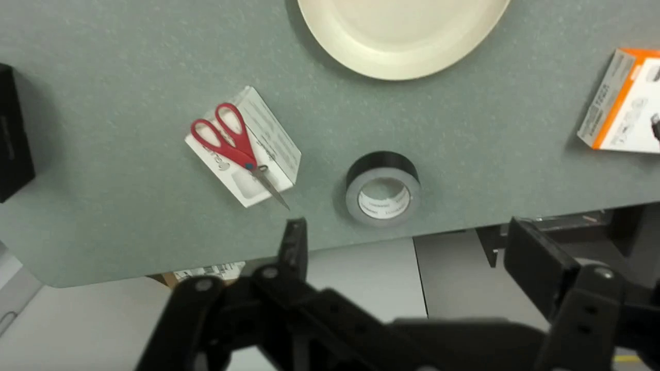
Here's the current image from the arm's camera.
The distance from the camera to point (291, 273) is 11.7 cm.
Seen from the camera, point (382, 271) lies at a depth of 103.8 cm.
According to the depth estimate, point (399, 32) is 48.3 cm from the camera.
